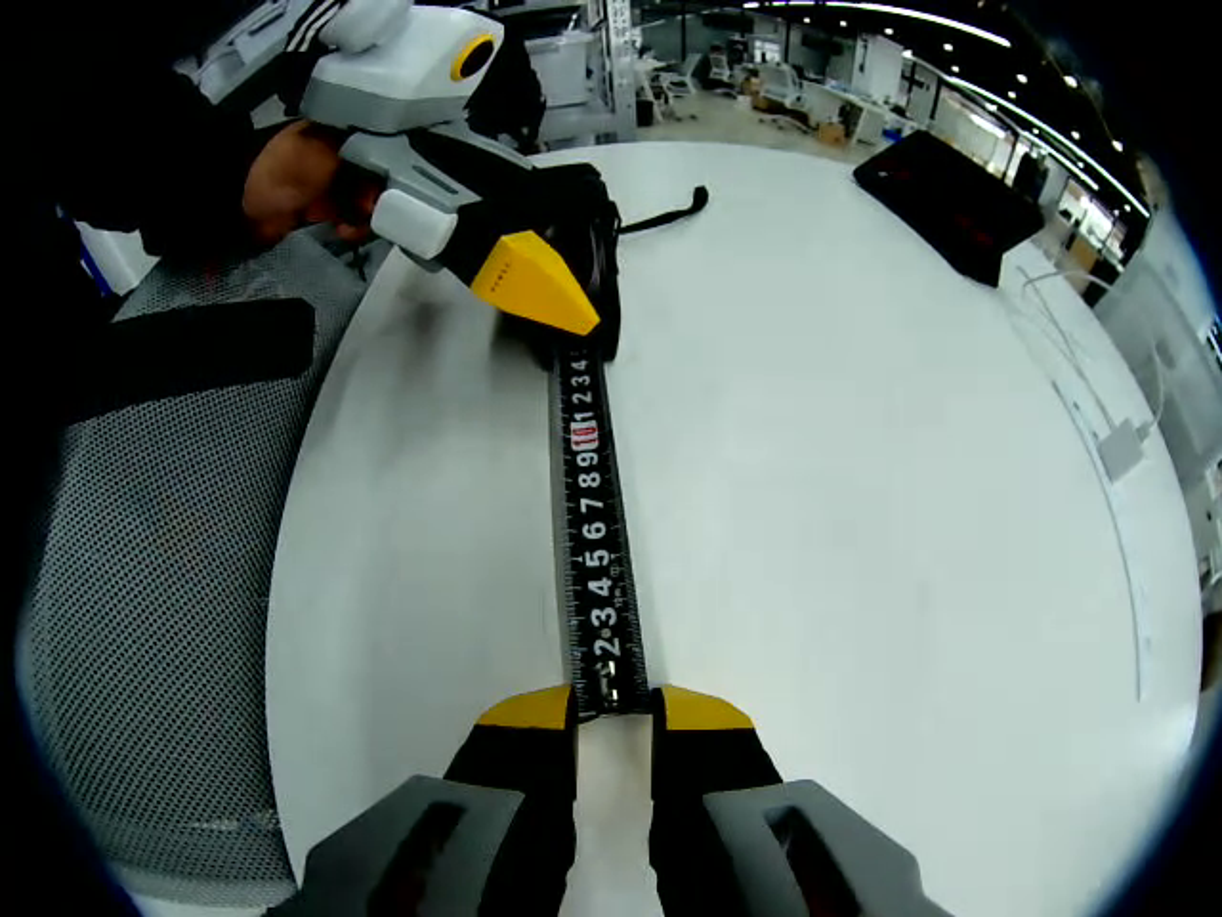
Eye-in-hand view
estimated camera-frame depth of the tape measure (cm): 10.6
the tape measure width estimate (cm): 2.2
